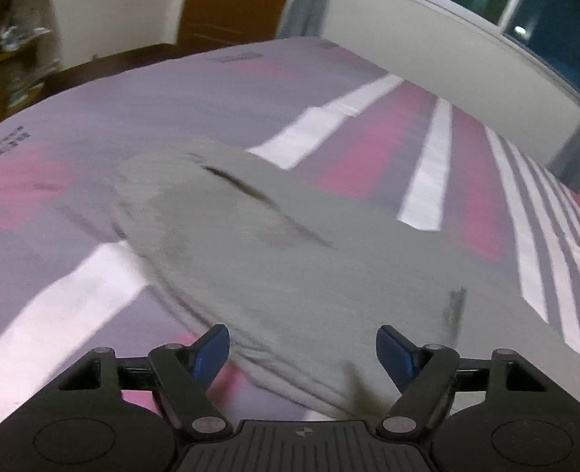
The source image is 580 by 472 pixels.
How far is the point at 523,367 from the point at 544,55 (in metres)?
2.12

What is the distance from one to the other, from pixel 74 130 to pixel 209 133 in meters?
0.18

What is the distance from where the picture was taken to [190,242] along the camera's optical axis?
0.25 m

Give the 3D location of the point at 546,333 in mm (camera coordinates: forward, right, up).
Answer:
(301, 323, -117)

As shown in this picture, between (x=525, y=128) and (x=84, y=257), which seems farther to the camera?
(x=525, y=128)

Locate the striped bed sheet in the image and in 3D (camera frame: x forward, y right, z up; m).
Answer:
[66,105], at (0.357, -0.322, 0.193)

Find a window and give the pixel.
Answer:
(522, 5)

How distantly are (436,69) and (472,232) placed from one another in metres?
1.57

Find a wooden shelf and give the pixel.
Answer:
(2, 55)

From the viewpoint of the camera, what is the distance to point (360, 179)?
1.365 ft

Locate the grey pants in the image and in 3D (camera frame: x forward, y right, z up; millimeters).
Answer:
(287, 257), at (274, -2, -18)

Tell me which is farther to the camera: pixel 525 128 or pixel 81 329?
pixel 525 128

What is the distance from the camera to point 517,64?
1.31m

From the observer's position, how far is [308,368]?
0.21 m

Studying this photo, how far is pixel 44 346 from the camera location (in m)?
0.16

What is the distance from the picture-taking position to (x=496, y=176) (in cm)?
63.2

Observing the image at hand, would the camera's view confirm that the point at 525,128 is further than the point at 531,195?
Yes

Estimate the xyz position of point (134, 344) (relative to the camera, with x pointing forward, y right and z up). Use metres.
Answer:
(0.192, -0.106, -0.071)

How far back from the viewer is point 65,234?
0.23 metres

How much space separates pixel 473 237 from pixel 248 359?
360 millimetres

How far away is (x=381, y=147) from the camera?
0.51m
